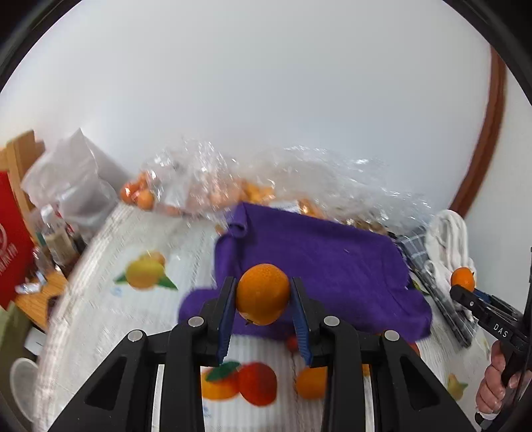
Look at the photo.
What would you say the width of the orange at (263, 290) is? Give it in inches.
1 inch
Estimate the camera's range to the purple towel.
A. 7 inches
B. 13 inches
B
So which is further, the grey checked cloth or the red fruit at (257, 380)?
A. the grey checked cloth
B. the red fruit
A
